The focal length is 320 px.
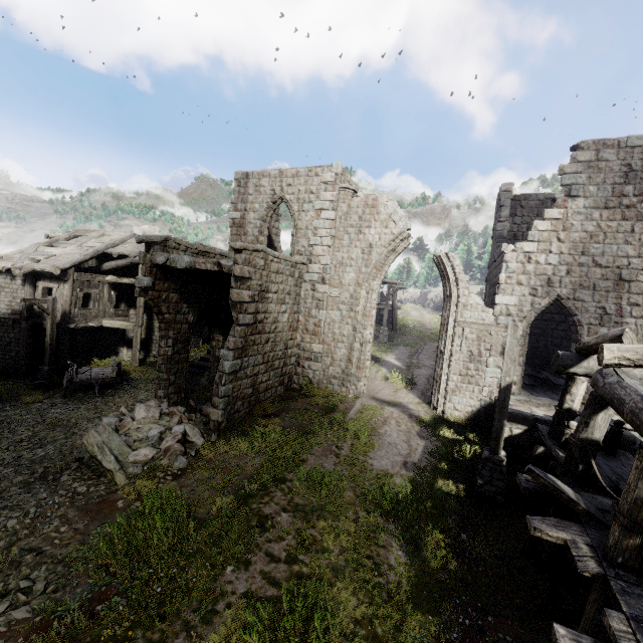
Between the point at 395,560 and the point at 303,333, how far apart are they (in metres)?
10.3

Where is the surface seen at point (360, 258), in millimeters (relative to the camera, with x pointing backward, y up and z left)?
(-14875, 2905, -1790)

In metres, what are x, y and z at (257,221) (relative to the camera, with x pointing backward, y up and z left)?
(-16.52, 5.14, 3.28)

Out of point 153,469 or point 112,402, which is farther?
point 112,402

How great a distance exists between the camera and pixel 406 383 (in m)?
17.0

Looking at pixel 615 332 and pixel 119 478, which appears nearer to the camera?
pixel 615 332

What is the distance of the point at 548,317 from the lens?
16.8 meters

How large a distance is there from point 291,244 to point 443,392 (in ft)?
31.8

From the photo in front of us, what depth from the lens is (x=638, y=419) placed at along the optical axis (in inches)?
163

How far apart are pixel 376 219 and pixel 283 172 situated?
17.4 ft

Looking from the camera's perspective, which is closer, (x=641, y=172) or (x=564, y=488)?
(x=564, y=488)

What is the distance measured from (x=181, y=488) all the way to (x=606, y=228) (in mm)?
16093

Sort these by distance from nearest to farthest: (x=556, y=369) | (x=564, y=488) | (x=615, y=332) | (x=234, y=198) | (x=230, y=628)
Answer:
1. (x=230, y=628)
2. (x=564, y=488)
3. (x=615, y=332)
4. (x=556, y=369)
5. (x=234, y=198)

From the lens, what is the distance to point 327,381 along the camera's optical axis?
50.9 ft

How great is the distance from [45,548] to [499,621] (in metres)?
8.75

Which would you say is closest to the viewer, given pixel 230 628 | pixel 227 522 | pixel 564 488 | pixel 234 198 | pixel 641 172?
pixel 230 628

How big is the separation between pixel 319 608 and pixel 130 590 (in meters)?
3.34

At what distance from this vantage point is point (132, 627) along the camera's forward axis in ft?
16.8

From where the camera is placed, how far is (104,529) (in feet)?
22.7

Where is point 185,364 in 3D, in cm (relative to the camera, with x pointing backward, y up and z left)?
(-1350, -179, 572)

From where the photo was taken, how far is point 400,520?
729 cm

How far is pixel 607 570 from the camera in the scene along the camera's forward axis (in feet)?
13.6

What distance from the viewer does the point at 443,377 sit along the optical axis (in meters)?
13.5
